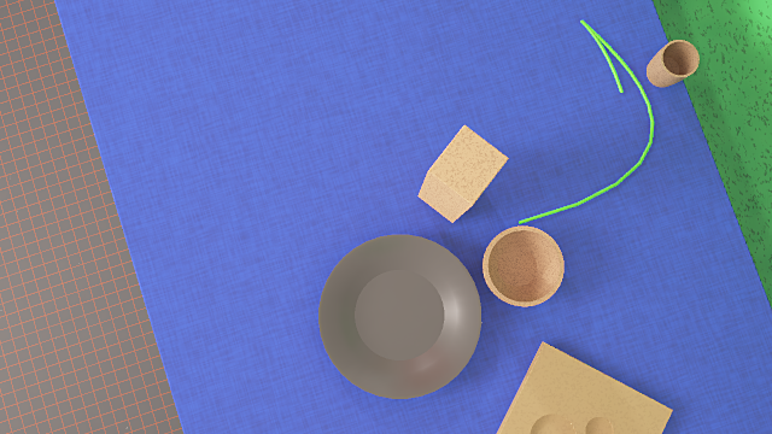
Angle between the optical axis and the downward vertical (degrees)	6
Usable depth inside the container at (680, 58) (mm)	38
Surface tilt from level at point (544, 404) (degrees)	0
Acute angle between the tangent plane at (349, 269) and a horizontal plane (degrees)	30
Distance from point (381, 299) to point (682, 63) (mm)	405
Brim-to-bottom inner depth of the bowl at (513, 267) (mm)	33
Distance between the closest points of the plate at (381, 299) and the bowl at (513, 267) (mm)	11
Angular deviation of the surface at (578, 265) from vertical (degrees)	90
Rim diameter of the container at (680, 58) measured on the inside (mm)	35
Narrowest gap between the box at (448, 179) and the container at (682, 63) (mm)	215
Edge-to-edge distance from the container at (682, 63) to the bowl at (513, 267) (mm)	206
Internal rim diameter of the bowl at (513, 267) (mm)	72
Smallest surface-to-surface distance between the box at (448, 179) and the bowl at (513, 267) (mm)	42
